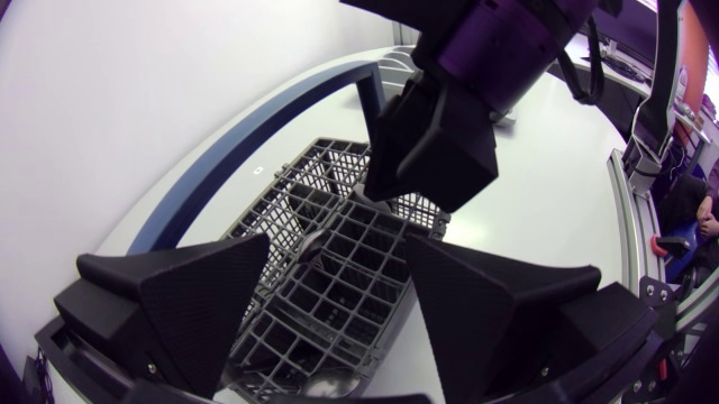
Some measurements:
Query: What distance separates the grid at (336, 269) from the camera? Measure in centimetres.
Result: 16.3cm or so.
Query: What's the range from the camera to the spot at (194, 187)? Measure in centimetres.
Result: Its depth is about 7.9cm.
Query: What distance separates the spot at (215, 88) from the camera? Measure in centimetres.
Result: Roughly 57.1cm.
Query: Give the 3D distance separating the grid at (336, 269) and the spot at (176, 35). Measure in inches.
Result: Straight line: 24.7in.
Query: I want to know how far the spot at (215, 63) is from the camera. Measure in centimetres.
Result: Around 54.3cm.
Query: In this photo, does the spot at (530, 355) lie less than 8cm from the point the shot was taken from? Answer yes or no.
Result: Yes
